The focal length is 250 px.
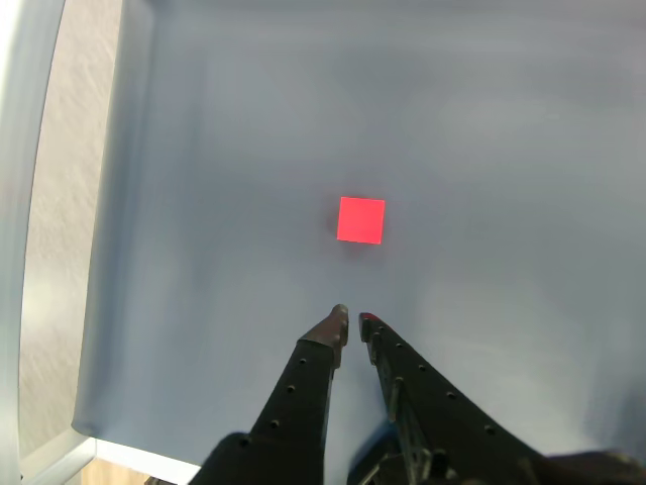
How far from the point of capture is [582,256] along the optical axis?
17.8 cm

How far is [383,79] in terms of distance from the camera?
18.7cm

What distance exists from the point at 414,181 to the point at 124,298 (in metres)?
0.256

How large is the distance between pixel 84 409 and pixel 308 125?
31.5 centimetres

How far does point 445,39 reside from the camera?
0.182 meters

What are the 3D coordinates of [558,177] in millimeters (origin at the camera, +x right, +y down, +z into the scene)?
(175, -47, 178)

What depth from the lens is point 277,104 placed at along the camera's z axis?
194mm

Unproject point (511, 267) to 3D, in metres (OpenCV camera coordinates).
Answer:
(0.144, 0.018, 0.182)

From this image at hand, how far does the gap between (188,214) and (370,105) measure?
16.8 centimetres

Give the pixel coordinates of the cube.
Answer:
(360, 220)

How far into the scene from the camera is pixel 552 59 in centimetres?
17.6

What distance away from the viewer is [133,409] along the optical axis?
0.215 m

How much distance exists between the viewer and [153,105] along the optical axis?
0.668 feet

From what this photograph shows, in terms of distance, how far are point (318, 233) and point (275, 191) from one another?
48 mm

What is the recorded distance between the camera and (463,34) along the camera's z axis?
18.1 cm
